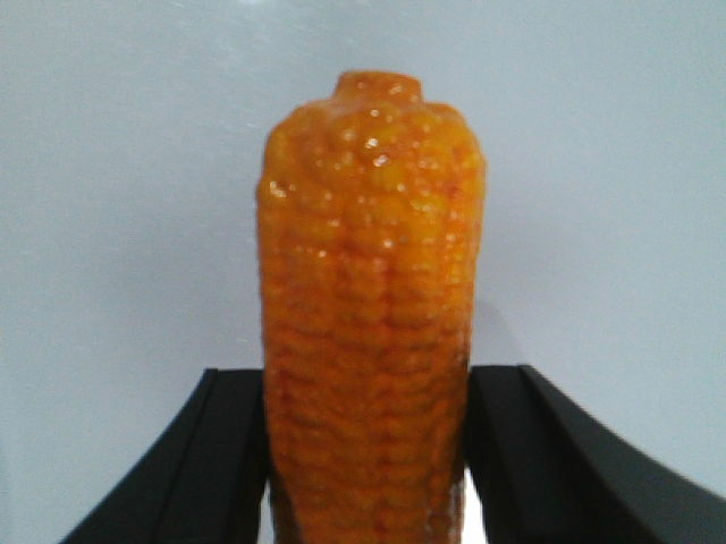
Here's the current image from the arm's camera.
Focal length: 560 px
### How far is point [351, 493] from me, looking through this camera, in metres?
0.097

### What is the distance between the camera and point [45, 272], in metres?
0.201

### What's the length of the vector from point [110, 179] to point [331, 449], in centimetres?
14.6

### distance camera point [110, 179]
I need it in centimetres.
20.0

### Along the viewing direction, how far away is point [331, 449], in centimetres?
9.7

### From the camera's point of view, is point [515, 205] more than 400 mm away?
no

